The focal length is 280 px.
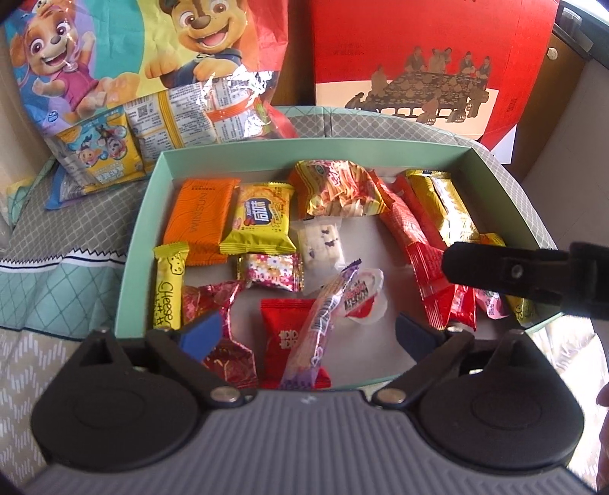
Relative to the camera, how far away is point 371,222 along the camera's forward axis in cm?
29.0

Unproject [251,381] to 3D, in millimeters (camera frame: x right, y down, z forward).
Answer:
(-39, 96, 179)

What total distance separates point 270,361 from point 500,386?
0.163 meters

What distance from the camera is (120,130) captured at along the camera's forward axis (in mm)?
254

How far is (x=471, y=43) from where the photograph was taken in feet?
1.003

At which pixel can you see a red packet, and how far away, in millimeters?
(284, 324), 204 millimeters

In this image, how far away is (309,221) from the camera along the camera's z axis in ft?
0.891

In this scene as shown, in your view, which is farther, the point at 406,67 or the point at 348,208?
the point at 406,67

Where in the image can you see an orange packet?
(200, 217)

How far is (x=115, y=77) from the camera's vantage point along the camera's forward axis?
220mm

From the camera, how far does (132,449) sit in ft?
0.117

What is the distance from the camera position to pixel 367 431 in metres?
0.048

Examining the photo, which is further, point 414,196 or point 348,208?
point 414,196

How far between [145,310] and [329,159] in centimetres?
24.2

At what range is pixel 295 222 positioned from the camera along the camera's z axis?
0.890 ft

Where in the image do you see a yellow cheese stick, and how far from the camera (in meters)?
(168, 286), 0.207 meters

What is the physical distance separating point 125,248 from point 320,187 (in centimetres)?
21.0

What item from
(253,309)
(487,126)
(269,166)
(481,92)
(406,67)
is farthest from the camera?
(487,126)

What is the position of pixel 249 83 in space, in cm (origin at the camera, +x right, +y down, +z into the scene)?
(-6.7, -18.6, 28.5)

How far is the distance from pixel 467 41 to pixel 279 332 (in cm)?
47.8

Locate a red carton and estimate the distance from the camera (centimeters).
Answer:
(430, 57), 33.3 centimeters

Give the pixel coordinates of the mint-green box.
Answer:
[152, 213]

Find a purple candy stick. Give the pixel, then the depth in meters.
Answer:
(324, 320), 0.185 meters
